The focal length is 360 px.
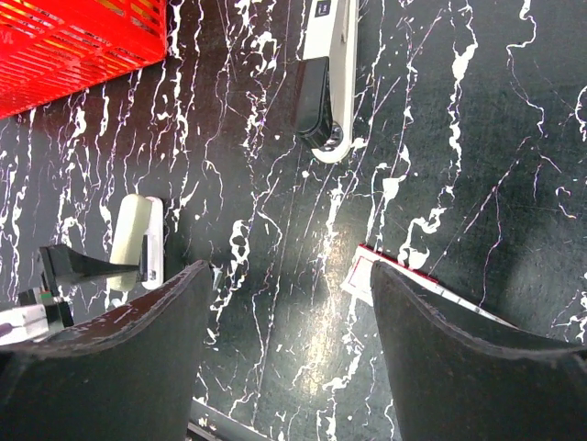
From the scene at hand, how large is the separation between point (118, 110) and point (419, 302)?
478 mm

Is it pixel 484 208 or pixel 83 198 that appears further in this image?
pixel 83 198

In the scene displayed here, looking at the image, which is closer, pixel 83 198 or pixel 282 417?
pixel 282 417

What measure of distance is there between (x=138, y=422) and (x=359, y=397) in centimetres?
26.6

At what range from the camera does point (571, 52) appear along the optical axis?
0.244 metres

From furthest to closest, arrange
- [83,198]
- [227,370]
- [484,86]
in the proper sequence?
[83,198], [227,370], [484,86]

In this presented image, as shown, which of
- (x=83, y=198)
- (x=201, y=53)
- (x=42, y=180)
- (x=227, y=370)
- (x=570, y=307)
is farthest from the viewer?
(x=42, y=180)

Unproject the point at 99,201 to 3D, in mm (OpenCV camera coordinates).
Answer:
(-261, -30, 472)

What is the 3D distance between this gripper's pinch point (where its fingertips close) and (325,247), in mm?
176

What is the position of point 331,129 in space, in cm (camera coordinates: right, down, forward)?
(2.7, -7.5, 28.3)

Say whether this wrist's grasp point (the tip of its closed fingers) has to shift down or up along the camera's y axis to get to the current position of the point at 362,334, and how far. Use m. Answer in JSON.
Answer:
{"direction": "down", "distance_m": 0.075}

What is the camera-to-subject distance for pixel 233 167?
0.373 metres

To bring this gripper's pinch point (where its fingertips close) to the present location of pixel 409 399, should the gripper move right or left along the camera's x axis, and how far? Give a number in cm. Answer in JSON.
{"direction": "right", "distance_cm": 3.3}

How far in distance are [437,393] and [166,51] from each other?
1.479ft

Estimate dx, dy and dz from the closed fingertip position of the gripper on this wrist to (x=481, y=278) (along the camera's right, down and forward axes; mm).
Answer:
(139, 21, 117)

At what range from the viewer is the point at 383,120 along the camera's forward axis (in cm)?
30.2

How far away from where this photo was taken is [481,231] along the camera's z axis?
0.266 m

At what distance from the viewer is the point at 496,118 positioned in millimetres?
264

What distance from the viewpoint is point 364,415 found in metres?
0.303

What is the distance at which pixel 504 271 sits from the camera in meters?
0.259

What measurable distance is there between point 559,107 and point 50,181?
61.4 centimetres

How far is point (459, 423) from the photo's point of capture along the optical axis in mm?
72

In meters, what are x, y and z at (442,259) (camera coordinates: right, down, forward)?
(0.113, 0.027, 0.278)

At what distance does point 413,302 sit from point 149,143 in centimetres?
41.2

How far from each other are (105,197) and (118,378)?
456 millimetres

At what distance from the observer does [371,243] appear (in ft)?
0.998

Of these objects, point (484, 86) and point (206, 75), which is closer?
point (484, 86)
